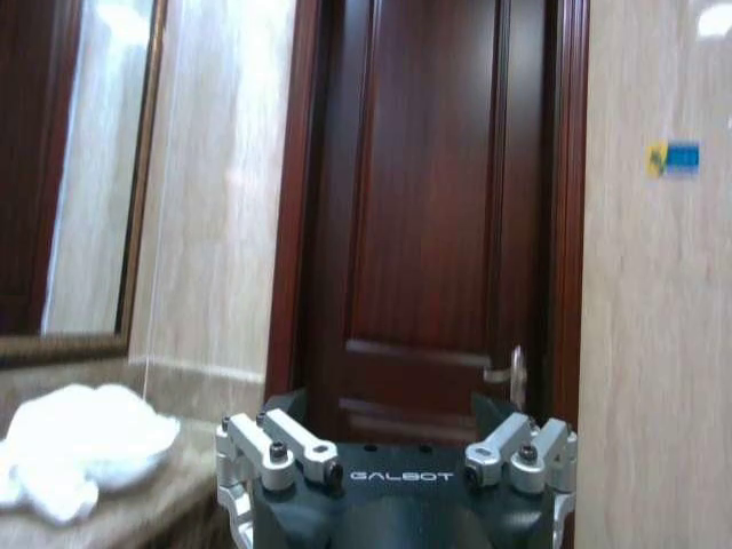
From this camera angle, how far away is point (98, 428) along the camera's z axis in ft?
2.166

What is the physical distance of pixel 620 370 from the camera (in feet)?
2.924

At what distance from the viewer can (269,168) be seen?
1.093m

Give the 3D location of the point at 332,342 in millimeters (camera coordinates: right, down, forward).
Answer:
(-108, 145, 1100)

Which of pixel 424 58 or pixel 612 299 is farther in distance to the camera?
pixel 424 58

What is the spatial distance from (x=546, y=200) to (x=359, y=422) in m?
0.700

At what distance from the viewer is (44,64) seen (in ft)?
4.066

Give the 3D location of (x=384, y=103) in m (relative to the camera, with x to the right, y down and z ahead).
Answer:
(0.050, -0.404, 1.146)

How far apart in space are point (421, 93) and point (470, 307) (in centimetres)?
51.0

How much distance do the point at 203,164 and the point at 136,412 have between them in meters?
0.609

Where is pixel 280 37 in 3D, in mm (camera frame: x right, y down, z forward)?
(-266, -547, 1120)

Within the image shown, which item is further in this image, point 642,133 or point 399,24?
point 399,24

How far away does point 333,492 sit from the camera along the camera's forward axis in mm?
121

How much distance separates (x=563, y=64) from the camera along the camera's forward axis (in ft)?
3.190

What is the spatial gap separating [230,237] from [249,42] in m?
0.456

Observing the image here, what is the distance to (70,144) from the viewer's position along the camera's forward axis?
1.185 meters

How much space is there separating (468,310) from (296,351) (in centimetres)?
49.5

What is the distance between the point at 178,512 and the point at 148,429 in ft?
0.443

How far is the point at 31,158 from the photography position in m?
1.212

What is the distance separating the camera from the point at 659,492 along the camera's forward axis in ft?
2.795

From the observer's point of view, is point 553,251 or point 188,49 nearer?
point 553,251
